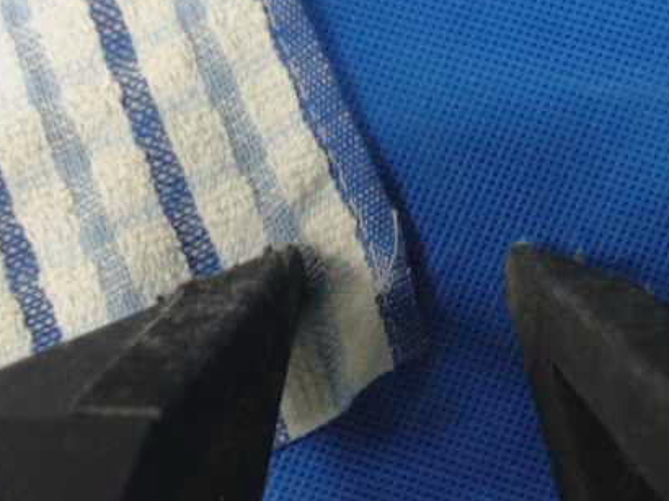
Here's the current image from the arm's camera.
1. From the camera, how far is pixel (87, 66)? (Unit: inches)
I'd estimate 6.2 in.
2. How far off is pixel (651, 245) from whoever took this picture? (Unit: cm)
Its depth is about 15.0 cm.
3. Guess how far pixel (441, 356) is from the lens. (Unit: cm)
The depth is 15.3 cm.
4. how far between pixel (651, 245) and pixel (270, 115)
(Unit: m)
About 0.058 m apart.
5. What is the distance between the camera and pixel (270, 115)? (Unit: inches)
It's 6.1 in away.
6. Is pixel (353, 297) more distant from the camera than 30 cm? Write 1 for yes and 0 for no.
0
